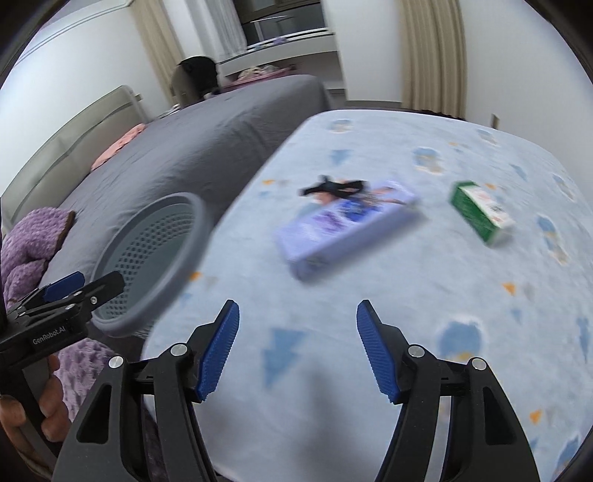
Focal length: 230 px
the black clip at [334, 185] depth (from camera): 23.3 centimeters
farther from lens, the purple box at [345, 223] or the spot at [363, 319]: the purple box at [345, 223]
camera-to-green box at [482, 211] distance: 17.9 centimeters
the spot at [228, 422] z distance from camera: 14.0 centimeters
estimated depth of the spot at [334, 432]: 12.5 centimeters
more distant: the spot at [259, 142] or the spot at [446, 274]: the spot at [259, 142]
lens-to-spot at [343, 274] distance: 20.7 centimeters
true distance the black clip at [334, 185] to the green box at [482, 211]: 16.7 centimeters
